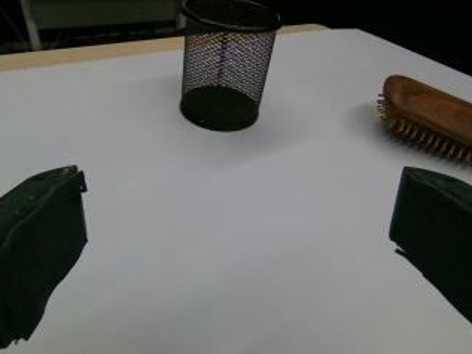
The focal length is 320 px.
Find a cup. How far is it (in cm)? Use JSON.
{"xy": [231, 27], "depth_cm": 25.0}
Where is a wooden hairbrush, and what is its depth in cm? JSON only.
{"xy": [468, 136], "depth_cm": 30.0}
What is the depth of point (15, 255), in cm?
6.5
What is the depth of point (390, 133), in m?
0.353
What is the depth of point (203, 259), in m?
0.206
